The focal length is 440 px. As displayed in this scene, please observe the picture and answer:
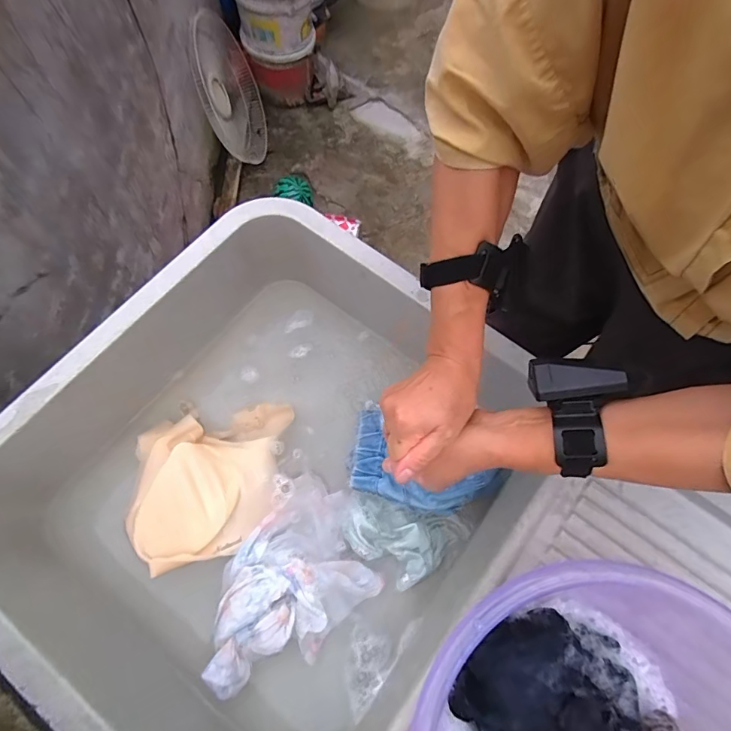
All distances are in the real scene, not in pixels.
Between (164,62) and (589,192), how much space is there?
125.1 cm

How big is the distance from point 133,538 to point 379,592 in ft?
1.016

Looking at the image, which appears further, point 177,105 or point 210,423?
point 177,105

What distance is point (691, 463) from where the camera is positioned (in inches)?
11.87

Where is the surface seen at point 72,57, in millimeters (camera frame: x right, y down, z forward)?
(-540, -567, 821)

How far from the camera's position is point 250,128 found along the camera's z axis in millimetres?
1736

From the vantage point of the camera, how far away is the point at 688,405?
0.324 m

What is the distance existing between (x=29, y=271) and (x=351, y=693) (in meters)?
0.766

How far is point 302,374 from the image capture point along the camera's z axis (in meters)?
0.647

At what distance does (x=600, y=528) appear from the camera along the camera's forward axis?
47.5 cm

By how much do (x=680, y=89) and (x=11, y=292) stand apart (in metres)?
0.825

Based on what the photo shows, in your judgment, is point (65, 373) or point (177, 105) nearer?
point (65, 373)

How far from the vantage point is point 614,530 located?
1.555 ft

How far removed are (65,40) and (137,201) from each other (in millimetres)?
317

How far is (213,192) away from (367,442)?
1.324 meters

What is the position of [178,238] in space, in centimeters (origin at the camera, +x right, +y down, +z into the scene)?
(-55.4, -37.5, 131.6)

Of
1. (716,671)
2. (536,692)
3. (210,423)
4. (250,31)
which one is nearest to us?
(536,692)

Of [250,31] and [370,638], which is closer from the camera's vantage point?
[370,638]

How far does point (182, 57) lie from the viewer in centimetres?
133.9

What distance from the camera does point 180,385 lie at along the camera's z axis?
0.640m

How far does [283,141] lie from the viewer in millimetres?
1830

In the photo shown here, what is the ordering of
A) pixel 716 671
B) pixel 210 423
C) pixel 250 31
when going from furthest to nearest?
pixel 250 31, pixel 210 423, pixel 716 671

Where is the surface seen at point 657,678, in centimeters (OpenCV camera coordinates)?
(28.5, 30.6, 42.9)
